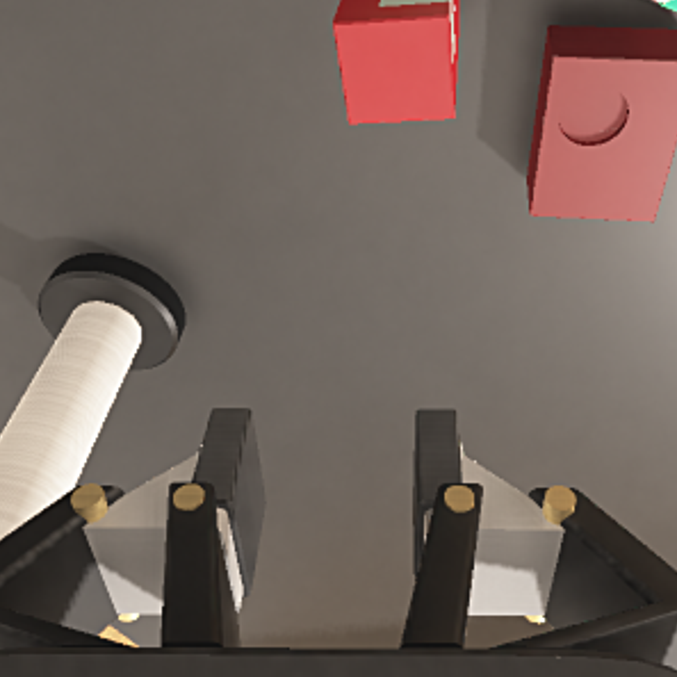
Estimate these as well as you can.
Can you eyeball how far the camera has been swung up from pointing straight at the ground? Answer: 47 degrees.
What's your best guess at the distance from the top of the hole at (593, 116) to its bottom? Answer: 0.4 centimetres.
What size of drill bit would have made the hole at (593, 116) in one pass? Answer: 3.1 centimetres.
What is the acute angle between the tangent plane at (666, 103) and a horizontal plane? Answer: 0 degrees.
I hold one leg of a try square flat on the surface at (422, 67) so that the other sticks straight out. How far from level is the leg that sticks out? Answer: 90 degrees.
